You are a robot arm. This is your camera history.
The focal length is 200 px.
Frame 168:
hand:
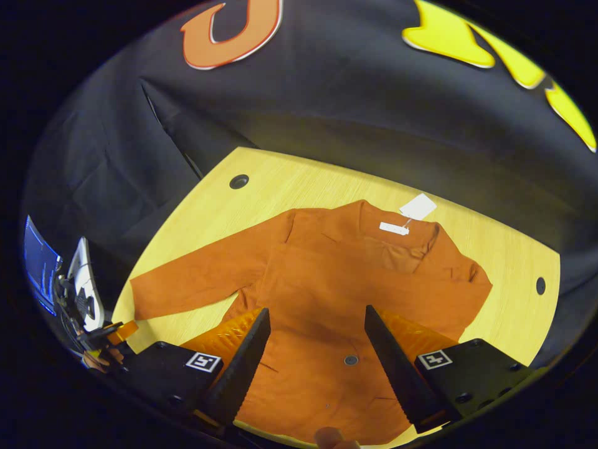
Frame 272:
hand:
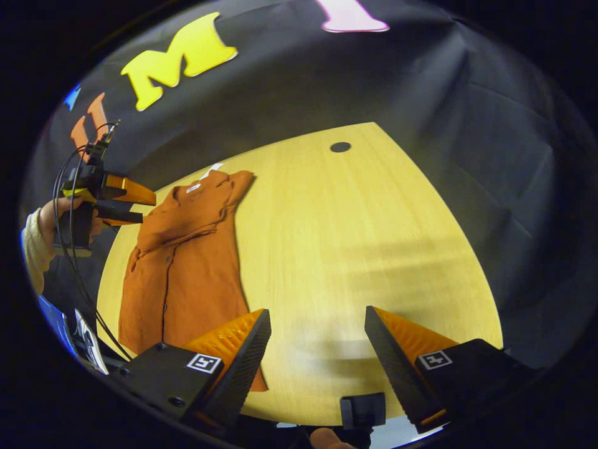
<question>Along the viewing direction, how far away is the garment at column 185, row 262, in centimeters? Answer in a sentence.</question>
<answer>That's 36.5 cm.</answer>
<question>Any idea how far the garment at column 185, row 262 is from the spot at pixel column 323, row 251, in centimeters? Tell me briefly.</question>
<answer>Roughly 28.8 cm in a straight line.</answer>
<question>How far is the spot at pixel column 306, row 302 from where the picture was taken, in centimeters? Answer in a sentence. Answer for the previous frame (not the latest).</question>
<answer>That's 30.0 cm.</answer>
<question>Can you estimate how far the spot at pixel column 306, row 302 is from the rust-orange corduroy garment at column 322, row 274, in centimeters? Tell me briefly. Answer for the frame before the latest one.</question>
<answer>About 5.8 cm.</answer>
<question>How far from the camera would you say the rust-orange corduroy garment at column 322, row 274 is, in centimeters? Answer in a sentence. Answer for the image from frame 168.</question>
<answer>I'd estimate 31.9 cm.</answer>
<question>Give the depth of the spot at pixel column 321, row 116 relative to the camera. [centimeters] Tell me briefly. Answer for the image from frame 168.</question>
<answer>Roughly 31.8 cm.</answer>
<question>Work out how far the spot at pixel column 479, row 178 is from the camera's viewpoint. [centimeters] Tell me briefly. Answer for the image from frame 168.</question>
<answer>25.2 cm.</answer>
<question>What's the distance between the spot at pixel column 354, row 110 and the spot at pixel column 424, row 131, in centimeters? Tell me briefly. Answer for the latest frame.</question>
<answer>Just about 26.8 cm.</answer>
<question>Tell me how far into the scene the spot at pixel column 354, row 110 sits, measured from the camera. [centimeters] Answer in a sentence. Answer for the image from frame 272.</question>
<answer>Its depth is about 50.2 cm.</answer>
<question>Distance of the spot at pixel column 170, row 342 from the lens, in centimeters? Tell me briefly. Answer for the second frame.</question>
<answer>Roughly 24.6 cm from the viewpoint.</answer>
